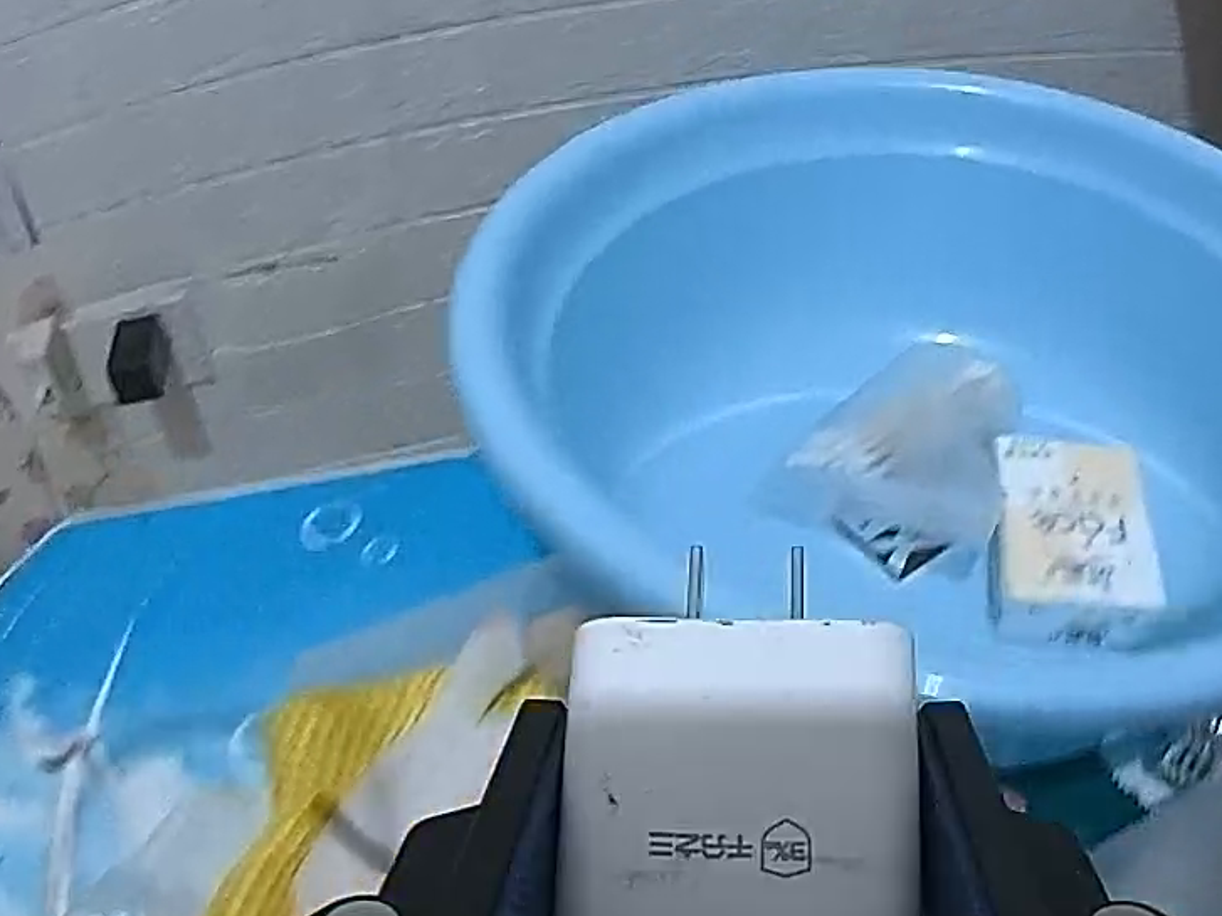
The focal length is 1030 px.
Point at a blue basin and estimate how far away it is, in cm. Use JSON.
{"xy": [563, 217], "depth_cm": 28.4}
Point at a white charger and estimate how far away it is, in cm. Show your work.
Location: (740, 822)
Endpoints: (563, 789), (916, 789)
Size in pixels = 916 - 563 = 353 px
Real size ≈ 3.8 cm
Distance from the camera = focal length * real size / size in pixels = 1030 * 3.8 / 353 = 11.1 cm
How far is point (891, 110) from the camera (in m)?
0.340
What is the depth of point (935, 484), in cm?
30.3
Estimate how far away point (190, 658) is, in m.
0.278
